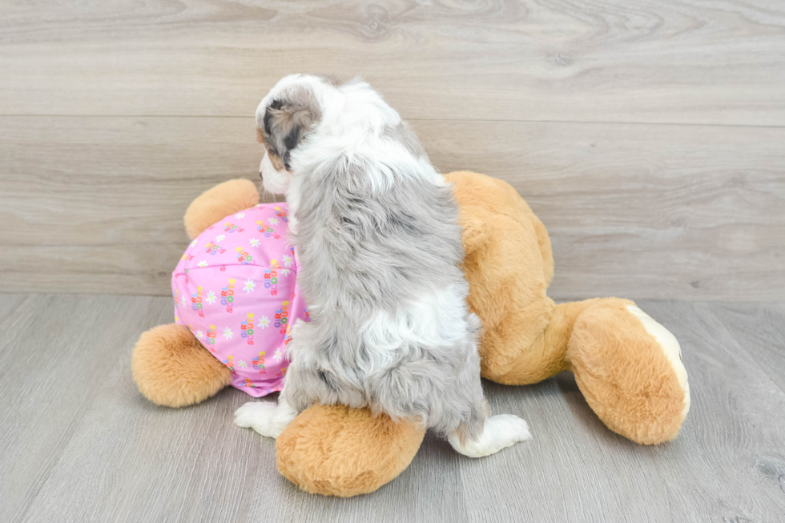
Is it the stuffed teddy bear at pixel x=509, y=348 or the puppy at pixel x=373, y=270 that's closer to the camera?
puppy

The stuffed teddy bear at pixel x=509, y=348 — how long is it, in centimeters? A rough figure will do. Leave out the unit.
47

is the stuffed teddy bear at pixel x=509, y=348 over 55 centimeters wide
no

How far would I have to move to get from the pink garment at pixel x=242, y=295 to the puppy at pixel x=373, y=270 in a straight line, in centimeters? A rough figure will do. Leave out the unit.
14

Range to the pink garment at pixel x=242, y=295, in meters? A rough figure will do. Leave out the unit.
0.63

